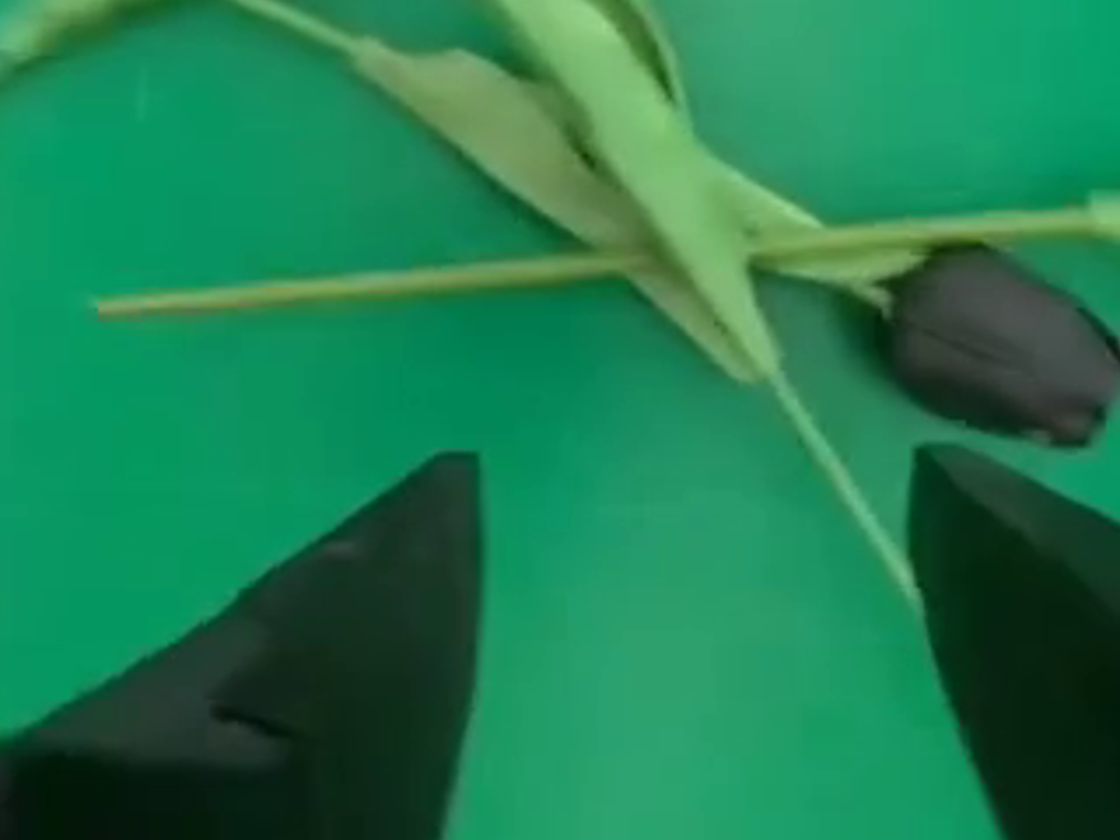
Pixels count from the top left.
Input: Along its longest axis, how long is the small dark bud?
1. 2 inches
2. 6 inches
3. 1 inch
4. 3 inches
Output: 1
Input: Planning a pinch grasp: is the small dark bud narrower than the 0.6 inches finger gap?
1. No
2. Yes
Output: 1
